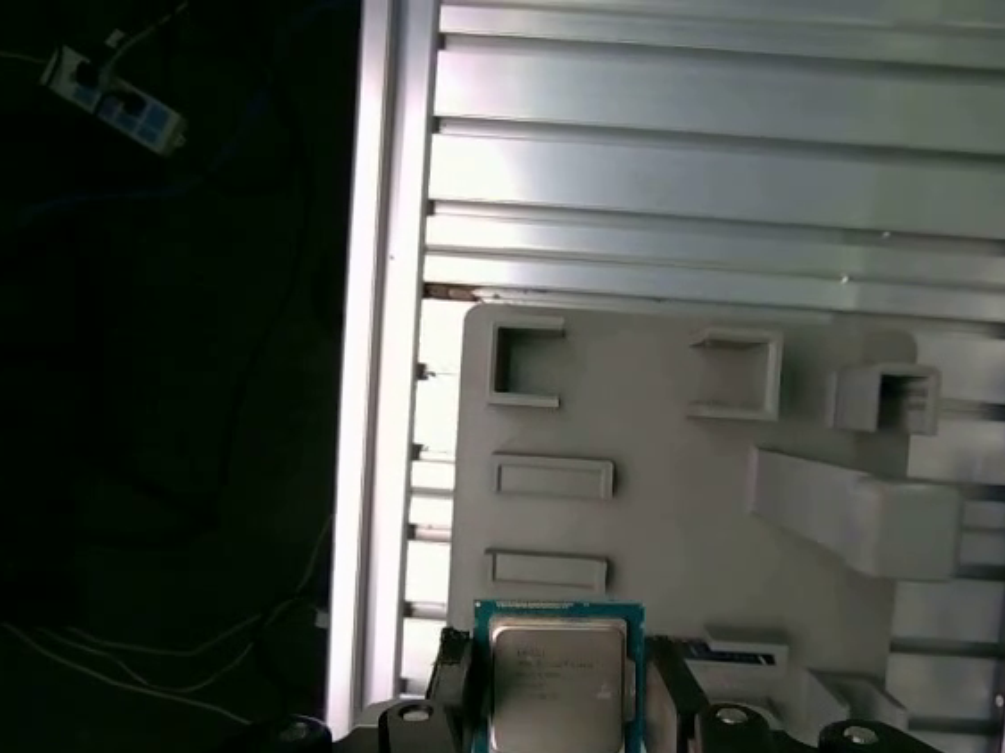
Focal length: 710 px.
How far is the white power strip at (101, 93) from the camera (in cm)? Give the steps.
Physical size ≈ 25.0 cm
Edges: (49, 62), (182, 142)
Apparent size = √((182 − 49)² + (142 − 62)²) = 155 px
Distance from the camera = focal length × physical size / apparent size = 710 × 25.0 / 155 = 114.5 cm
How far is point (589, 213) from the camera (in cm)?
34.2
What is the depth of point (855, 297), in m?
0.34
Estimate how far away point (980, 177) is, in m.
0.34
